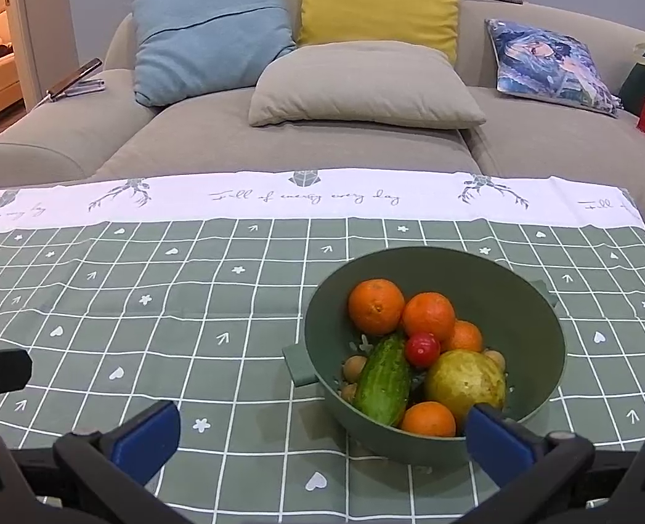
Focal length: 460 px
The distance from the camera to the beige sofa near column 363, row 140 comes out to 0.801 meters.
The distance from the camera to the small red fruit near column 422, row 350 is 0.329 meters.
The yellow-green pear-like fruit near column 466, row 386 has a depth from the camera of 0.301 meters.
The estimated depth of the point at column 366, row 279 from the camera is 0.389 meters.
Measured from the camera, the table near column 85, row 313 sits behind the green bowl near column 529, row 306 by 0.105 meters.
The point at column 201, row 21 has a depth from the camera of 1.092 meters.
The cucumber near column 384, row 378 lies at roughly 0.301 meters from the camera.
